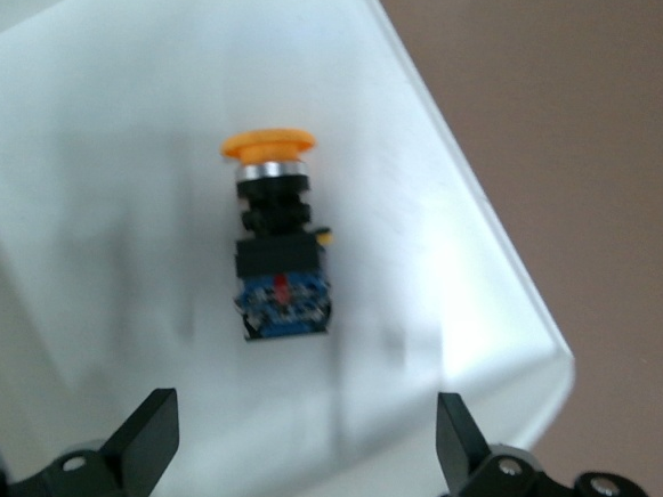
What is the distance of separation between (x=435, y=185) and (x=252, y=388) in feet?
0.427

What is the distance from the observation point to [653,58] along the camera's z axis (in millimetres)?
388

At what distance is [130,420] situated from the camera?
129 millimetres

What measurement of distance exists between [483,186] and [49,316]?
343 mm

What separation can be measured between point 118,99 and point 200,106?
0.040m

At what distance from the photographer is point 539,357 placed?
0.212m

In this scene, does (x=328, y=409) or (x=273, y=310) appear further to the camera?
(x=328, y=409)

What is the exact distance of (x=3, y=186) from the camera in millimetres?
213

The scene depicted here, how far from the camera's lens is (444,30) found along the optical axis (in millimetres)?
401

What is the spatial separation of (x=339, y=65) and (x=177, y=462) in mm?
204

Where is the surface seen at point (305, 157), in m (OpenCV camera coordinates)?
(-0.012, -0.043, 0.210)

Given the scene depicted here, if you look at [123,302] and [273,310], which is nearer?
[273,310]

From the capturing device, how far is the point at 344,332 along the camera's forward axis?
210mm

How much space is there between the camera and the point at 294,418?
210 mm

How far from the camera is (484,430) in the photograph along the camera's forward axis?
20.6cm

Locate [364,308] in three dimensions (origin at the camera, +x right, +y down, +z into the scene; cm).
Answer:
(1.6, 2.8, 21.0)

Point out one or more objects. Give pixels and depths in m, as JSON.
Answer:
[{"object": "button", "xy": [275, 241], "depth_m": 0.182}]
